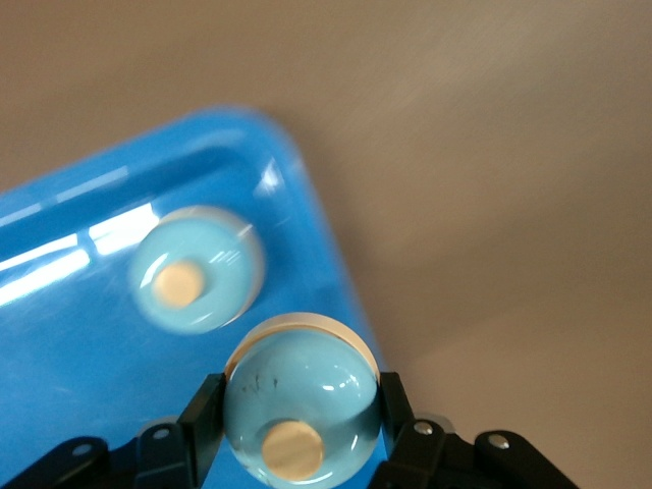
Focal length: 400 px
- Is the spot at <215, 98> less than 8.4 cm away from where the picture was taken?
(1) No
(2) Yes
- 1
- Please report the distance between the lens and the spot at <62, 341>.
(1) 5 cm
(2) 10 cm
(3) 48 cm
(4) 22 cm
- 4
- Distance from camera to the spot at <604, 168>: does it exceed 48 cm?
(1) No
(2) Yes
- 1
- What depth would a depth sensor at the camera report for the spot at <102, 335>?
(1) 11 cm
(2) 32 cm
(3) 16 cm
(4) 22 cm
- 4
- Is the spot at <466, 403> nearer to the camera than the spot at <63, 51>, or the other way round?
(1) the spot at <63, 51>
(2) the spot at <466, 403>
- 1
- The spot at <440, 103> is how far from the camera?
(1) 21 cm
(2) 29 cm
- 1
- Estimate, in the real 3D scene, the distance from the spot at <215, 98> to the spot at <440, 103>.
(1) 12 cm
(2) 26 cm
- 1
- how far the spot at <102, 335> from the spot at <466, 403>
(1) 15 cm
(2) 22 cm
- 2
